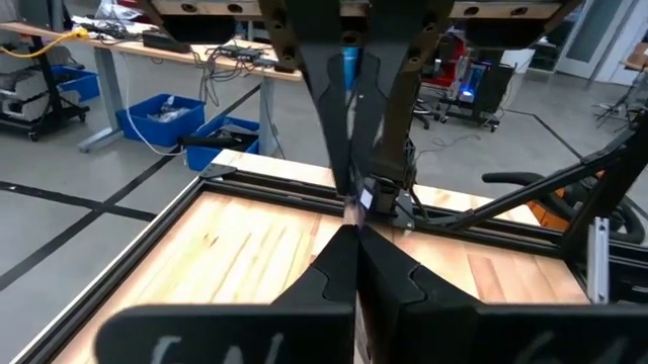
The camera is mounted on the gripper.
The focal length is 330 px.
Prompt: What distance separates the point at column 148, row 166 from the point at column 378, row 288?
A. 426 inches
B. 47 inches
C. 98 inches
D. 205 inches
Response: C.

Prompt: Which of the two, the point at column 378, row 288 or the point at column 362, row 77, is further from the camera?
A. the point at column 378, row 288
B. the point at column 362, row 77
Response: B.

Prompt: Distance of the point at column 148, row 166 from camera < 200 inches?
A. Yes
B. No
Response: A.

